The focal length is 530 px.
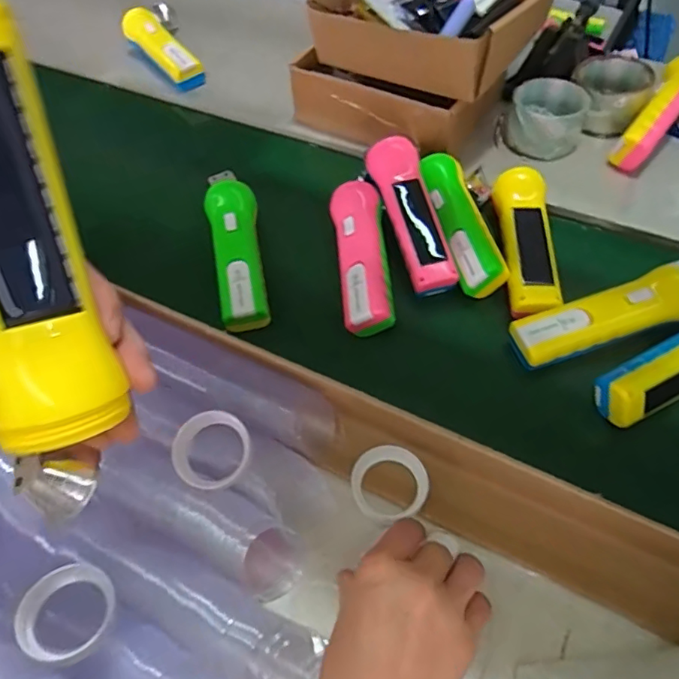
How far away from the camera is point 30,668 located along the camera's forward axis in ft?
1.049

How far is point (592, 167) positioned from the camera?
600 mm

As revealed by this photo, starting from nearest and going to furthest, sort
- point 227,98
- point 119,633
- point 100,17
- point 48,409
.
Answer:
point 48,409, point 119,633, point 227,98, point 100,17

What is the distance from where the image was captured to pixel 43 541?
36.3cm

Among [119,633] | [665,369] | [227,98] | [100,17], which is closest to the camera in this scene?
[119,633]

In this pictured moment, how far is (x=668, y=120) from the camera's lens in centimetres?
57.0

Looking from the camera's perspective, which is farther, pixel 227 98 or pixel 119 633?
pixel 227 98

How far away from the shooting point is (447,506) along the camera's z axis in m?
0.384

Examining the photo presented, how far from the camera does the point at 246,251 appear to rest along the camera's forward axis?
503 mm

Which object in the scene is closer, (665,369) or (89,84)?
(665,369)

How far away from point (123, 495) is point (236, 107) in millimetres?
523

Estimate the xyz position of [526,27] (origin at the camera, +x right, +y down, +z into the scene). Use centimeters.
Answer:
(19.6, -32.7, 55.6)

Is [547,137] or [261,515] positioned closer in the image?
[261,515]

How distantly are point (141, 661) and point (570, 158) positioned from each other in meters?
0.626

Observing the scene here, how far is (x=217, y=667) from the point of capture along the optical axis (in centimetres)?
32.4

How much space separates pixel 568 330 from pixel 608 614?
8.25 inches

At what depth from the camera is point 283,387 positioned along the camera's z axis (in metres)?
0.411

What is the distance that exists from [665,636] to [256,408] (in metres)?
0.304

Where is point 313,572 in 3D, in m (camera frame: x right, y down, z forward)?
(-0.018, 0.163, 0.372)

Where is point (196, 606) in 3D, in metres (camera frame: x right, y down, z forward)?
(-0.091, 0.170, 0.338)

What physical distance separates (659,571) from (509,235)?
0.309 metres

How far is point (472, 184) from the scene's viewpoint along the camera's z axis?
564 millimetres

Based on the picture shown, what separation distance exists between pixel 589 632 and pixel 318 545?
0.600ft
